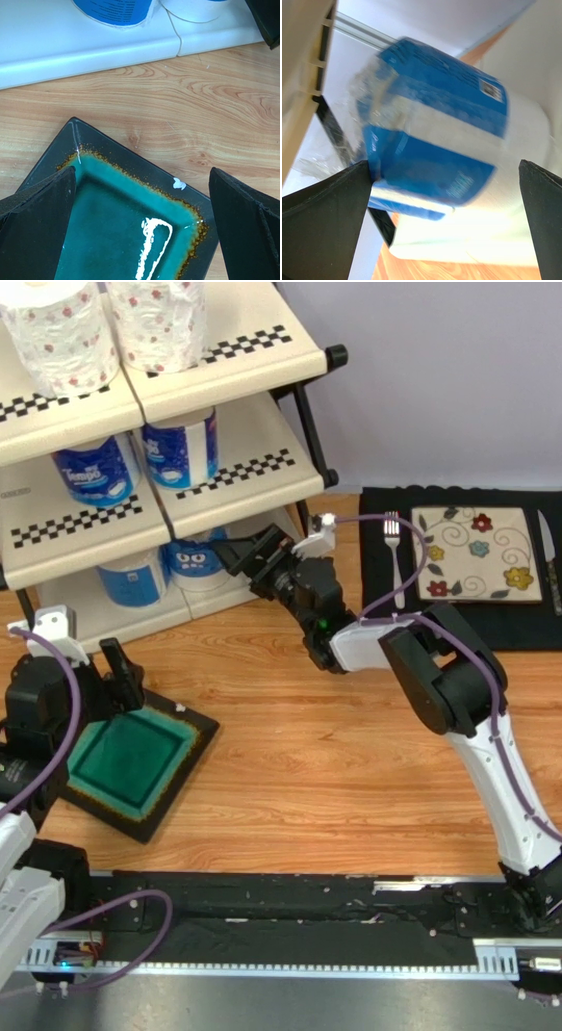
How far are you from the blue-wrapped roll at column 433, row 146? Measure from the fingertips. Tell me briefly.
Looks like 0.9 inches.
